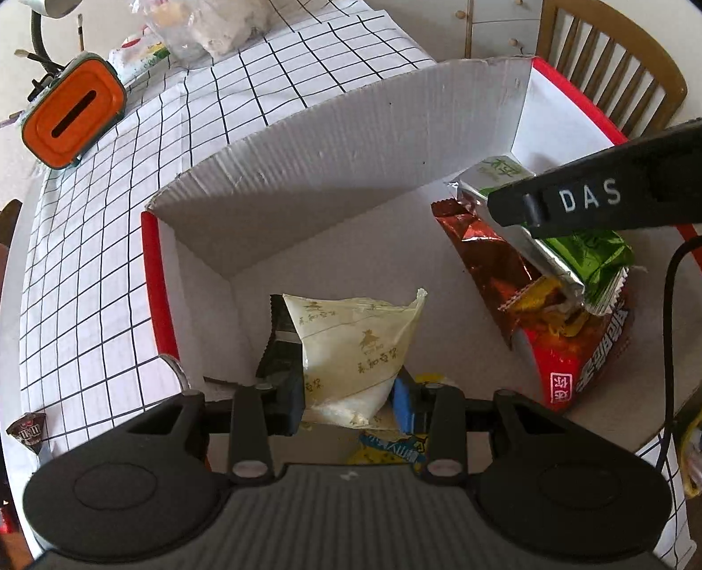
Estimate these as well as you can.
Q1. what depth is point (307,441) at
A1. 0.200 meters.

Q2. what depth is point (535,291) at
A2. 0.152 meters.

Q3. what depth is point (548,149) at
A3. 0.207 meters.

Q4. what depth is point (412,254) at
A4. 0.243 meters.

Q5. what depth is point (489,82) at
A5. 0.181 meters.

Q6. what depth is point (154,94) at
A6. 0.423 meters.

